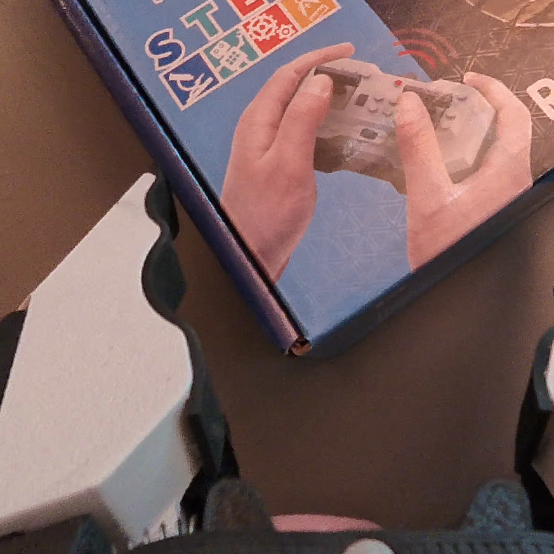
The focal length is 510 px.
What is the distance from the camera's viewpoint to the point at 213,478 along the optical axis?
6.56 inches

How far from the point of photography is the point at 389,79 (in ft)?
0.392

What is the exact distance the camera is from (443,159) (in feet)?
0.373

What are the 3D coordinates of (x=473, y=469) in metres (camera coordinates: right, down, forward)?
(0.060, 0.057, 0.153)

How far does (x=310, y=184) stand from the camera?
0.120m

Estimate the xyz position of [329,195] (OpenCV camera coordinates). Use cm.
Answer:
(1.3, -1.9, 11.8)

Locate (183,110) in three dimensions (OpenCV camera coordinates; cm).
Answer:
(-2.2, -4.2, 13.0)

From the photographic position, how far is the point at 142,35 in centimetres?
13.6

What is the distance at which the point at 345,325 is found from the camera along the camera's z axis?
0.114m

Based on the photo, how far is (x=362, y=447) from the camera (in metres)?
0.161

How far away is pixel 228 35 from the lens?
13.1 cm

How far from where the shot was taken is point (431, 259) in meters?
0.112
